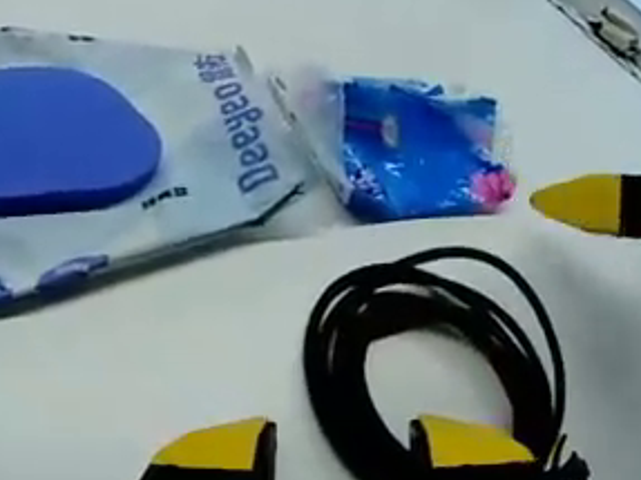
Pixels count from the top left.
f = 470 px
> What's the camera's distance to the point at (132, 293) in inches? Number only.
5.7
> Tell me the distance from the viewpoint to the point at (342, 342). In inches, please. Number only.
6.1
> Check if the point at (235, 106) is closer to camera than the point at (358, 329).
No.
